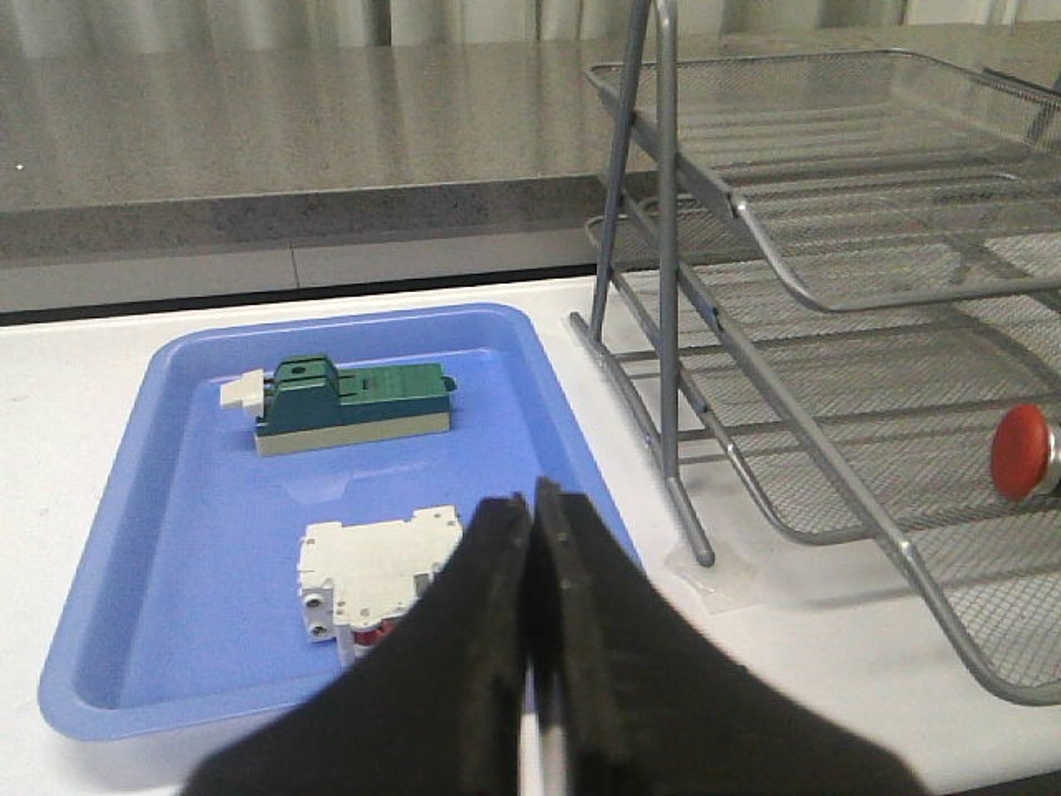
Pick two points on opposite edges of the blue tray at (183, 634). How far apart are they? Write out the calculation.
Actual size: about 29.0 cm
Edge pixels: (70, 593), (555, 382)
Size in pixels = sqrt((555 - 70)^2 + (593 - 382)^2) = 529 px
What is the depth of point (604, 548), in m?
0.096
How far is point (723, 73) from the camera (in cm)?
61.9
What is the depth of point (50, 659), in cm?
34.6
